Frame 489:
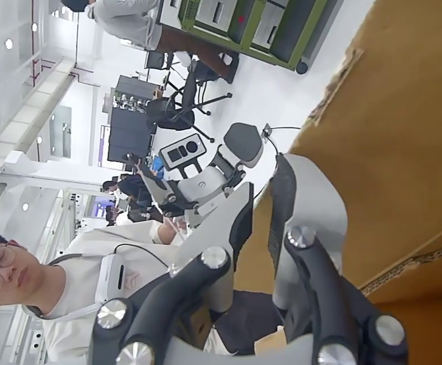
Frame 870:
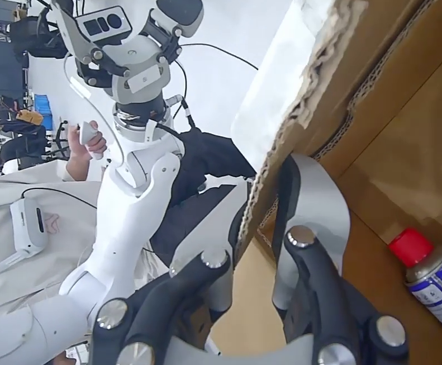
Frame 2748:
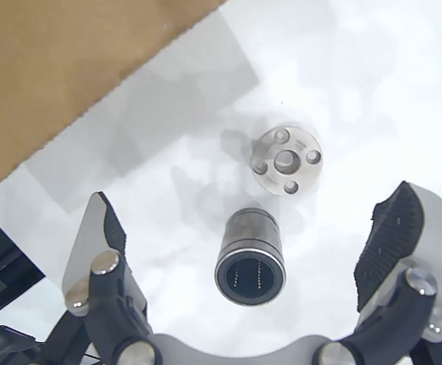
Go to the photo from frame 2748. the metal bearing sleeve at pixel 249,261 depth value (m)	0.2
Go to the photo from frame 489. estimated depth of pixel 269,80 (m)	2.0
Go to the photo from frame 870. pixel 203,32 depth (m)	1.5
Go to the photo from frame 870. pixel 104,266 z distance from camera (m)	0.5
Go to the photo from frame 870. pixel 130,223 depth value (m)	0.4
